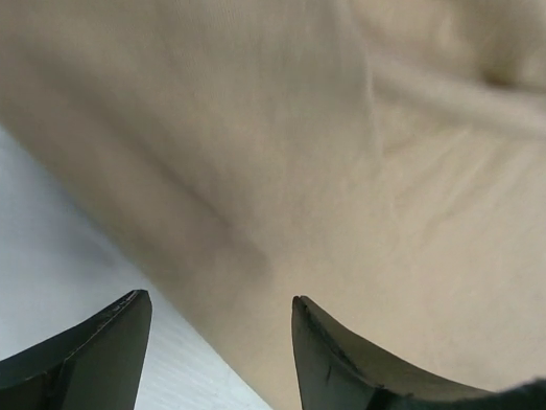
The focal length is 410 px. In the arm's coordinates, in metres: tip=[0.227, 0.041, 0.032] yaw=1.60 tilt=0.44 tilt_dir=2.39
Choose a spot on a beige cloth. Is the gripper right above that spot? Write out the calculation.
Beige cloth: pixel (339, 177)
Where the gripper would land: (204, 269)
Gap right in the image ~ 0.056 m
Gap up in the image ~ 0.033 m
Image right, in the arm's axes = (cos(yaw), sin(yaw)) = (cos(1.60), sin(1.60)) = (-0.029, 1.000)
Image up, in the arm's axes = (-sin(yaw), cos(yaw)) = (-1.000, -0.029)
Move = gap right * image right + gap up * image up = 0.056 * (-0.029, 1.000) + 0.033 * (-1.000, -0.029) = (-0.035, 0.055) m
Target = tip + move = (0.227, 0.041) + (-0.035, 0.055) = (0.192, 0.096) m
Distance to move = sqrt((-0.035)**2 + 0.055**2) = 0.065 m
Lined up (within 0.02 m)? 0.065 >= 0.02, so no
